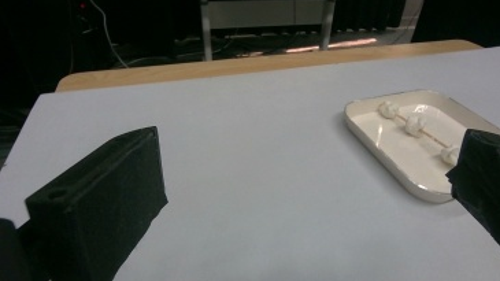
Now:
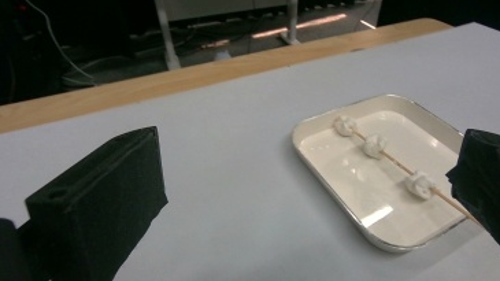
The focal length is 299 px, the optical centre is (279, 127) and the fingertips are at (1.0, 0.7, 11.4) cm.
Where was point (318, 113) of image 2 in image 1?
[366, 97]
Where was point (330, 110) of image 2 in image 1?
[376, 97]
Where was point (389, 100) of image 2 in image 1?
[427, 95]
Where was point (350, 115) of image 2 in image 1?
[393, 102]
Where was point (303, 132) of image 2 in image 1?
[354, 110]
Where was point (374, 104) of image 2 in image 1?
[414, 97]
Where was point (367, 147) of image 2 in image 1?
[409, 125]
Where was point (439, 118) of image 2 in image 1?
[471, 111]
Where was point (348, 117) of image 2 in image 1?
[392, 102]
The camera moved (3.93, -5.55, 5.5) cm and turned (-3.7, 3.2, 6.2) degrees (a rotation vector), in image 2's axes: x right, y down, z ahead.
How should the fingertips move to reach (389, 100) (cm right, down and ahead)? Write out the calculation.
Match in image 1: (427, 95)
Lens distortion: small
Corrected for the turn = (427, 95) rotated by (3.7, -3.2, -6.2) degrees = (403, 62)
Parallax in y = 62 − 100 = -38 px
Pixels from centre = 62 − 127 = -65 px
Depth = (focal length × move down − pixels from centre × move ahead) ÷ parallax = (299 × (-5.55) − (-65) × 5.5) ÷ (-38) = (-1659.45 − (-357.5)) ÷ (-38) = -1301.95 ÷ (-38) = 34.3 cm
Right of the camera = (x − centre x) × depth ÷ focal length = (389 − 279) × 34.3 ÷ 299 = 12.6 cm
Down from the camera = (y − centre y) × depth ÷ focal length = (100 − 127) × 34.3 ÷ 299 = -3.1 cm
Offset = (right, down, depth) − fingertips = (12.6, -3.1, 34.3) − (1.0, 0.7, 11.4) = (11.6, -3.8, 22.9) cm
Between the fingers? no
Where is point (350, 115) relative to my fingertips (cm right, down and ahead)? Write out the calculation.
Match in image 1: (393, 102)
Lens distortion: small
Corrected for the turn = (393, 102) rotated by (3.7, -3.2, -6.2) degrees = (371, 72)
Parallax in y = 72 − 115 = -43 px
Pixels from centre = 72 − 127 = -55 px
Depth = (focal length × move down − pixels from centre × move ahead) ÷ parallax = (299 × (-5.55) − (-55) × 5.5) ÷ (-43) = (-1659.45 − (-302.5)) ÷ (-43) = -1356.95 ÷ (-43) = 31.6 cm
Right of the camera = (x − centre x) × depth ÷ focal length = (350 − 279) × 31.6 ÷ 299 = 7.5 cm
Down from the camera = (y − centre y) × depth ÷ focal length = (115 − 127) × 31.6 ÷ 299 = -1.3 cm
Offset = (right, down, depth) − fingertips = (7.5, -1.3, 31.6) − (1.0, 0.7, 11.4) = (6.5, -2.0, 20.2) cm
Between the fingers? no
